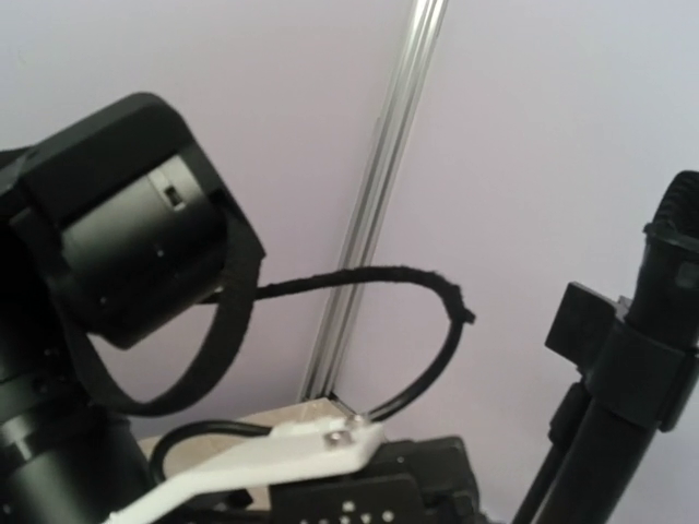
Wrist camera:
farthest of point (237, 281) and point (401, 423): Point (401, 423)
range delta point (157, 111) minus point (298, 451): 0.021 meters
point (308, 179) or point (545, 169) in front: Point (545, 169)
point (193, 484) depth: 0.126 meters
spatial distance point (298, 451) to point (545, 169): 0.519 meters
